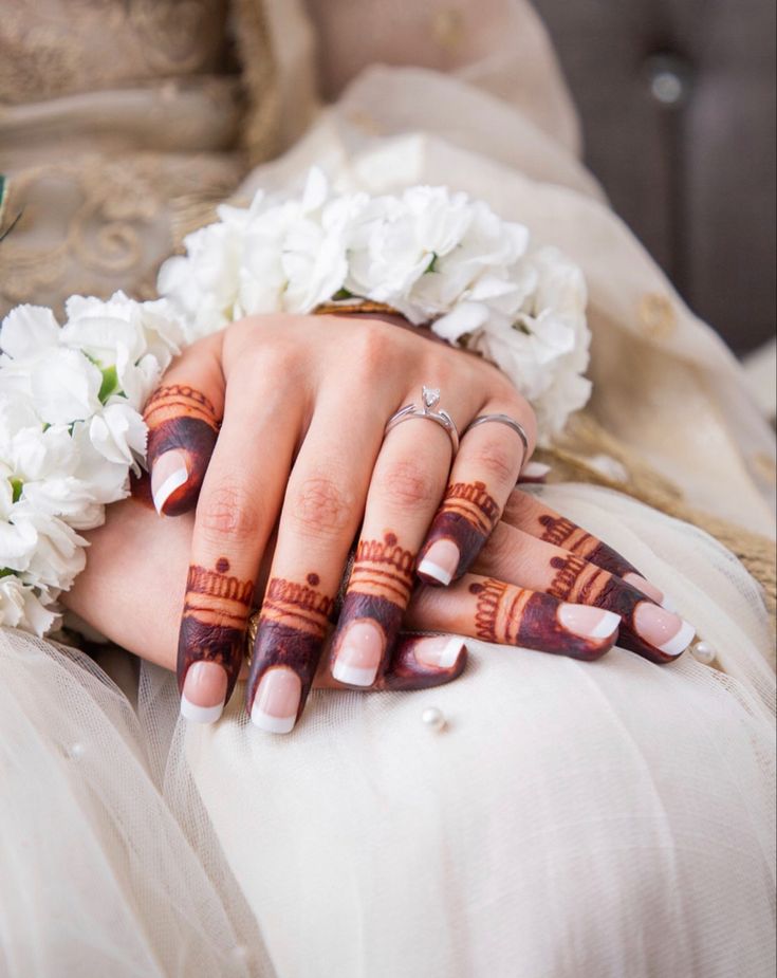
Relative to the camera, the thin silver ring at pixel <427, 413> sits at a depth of 40 centimeters.
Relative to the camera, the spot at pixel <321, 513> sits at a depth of 37 centimeters.
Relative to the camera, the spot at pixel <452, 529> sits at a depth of 37 centimeters.
